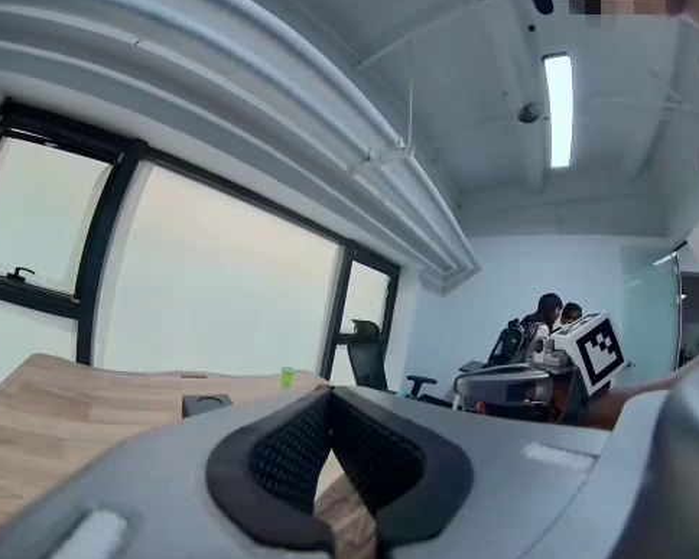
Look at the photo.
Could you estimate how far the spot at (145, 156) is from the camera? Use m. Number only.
0.76
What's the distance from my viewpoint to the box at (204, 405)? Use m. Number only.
0.50
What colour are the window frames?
The window frames are black.
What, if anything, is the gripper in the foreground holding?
Nothing visible
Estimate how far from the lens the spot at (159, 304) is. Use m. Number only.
0.92
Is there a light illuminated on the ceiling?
Yes, a long ceiling light is illuminated.
